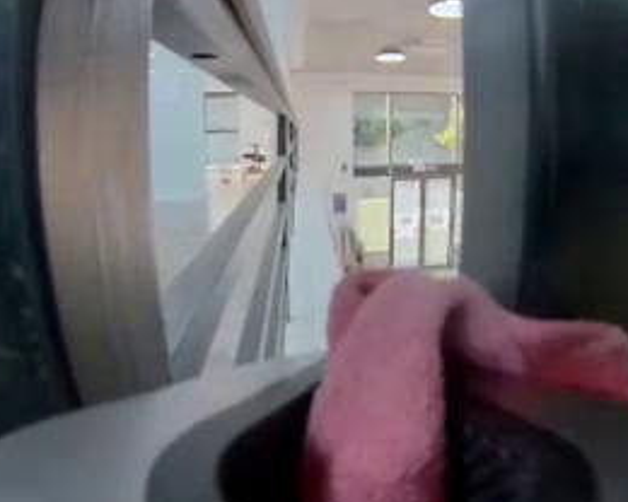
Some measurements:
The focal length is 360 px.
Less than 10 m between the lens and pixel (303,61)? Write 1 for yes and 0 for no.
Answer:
1
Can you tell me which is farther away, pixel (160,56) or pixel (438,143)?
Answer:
pixel (438,143)
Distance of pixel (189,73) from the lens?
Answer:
4.1 m
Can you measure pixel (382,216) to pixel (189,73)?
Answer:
5.4 m
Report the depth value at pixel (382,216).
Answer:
8.2 m
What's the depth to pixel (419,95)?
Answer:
7.3 m
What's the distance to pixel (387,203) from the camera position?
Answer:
8.1 m
